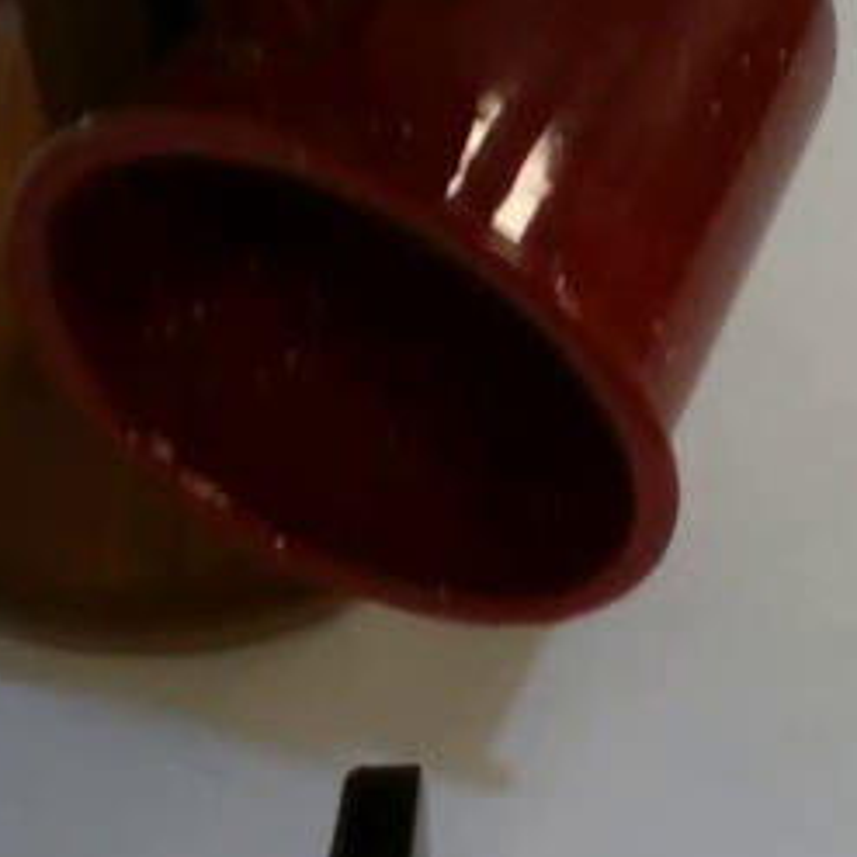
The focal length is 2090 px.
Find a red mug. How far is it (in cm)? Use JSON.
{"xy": [386, 275], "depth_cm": 34.4}
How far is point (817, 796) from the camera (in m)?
0.350
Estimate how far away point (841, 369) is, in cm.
38.8
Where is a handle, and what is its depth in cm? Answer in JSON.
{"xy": [258, 5], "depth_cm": 26.3}
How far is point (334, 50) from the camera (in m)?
0.259
